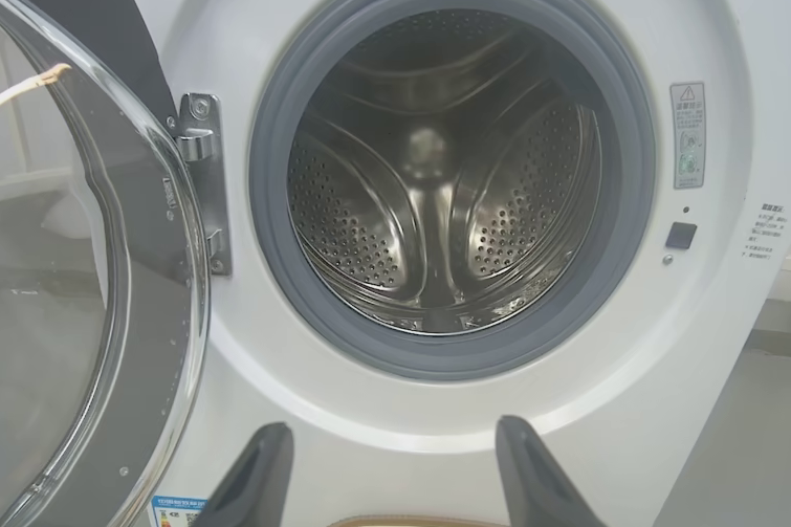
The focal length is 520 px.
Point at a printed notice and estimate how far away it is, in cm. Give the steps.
Position in the image: (765, 236)
Endpoints: (760, 260), (770, 203)
Apparent size = √((770 − 760)² + (260 − 203)²) = 58 px
True size ≈ 4.8 cm
Distance from the camera = focal length × true size ÷ apparent size = 520 × 4.8 ÷ 58 = 43.0 cm
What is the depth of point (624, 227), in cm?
43.8
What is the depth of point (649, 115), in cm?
39.5
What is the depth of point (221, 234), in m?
0.413
